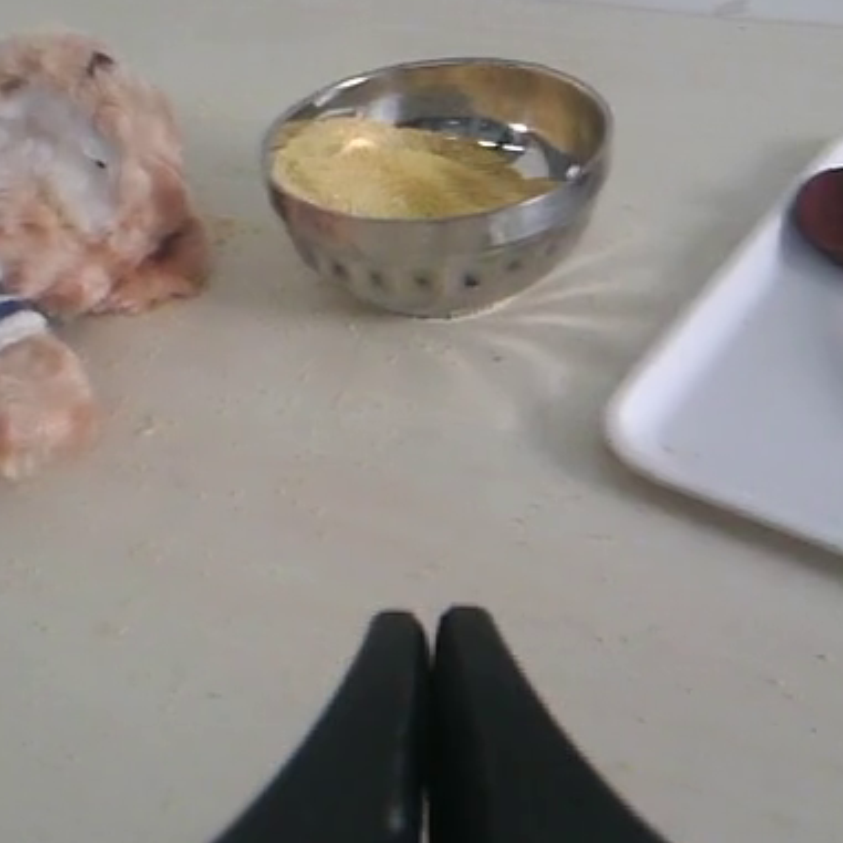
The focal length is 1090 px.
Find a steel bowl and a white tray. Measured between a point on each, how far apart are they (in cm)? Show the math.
Steel bowl: at (439, 266), depth ≈ 39.3 cm
White tray: at (768, 408), depth ≈ 38.5 cm
Gap in the image plane ≈ 12.7 cm
Depth gap = 39.3 − 38.5 = 0.8 cm
Total distance = √(gap in the image plane² + depth gap²) = √(12.7² + 0.8²) = 12.7 cm
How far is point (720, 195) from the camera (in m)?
0.500
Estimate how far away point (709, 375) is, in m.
0.401
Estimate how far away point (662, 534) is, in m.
0.345
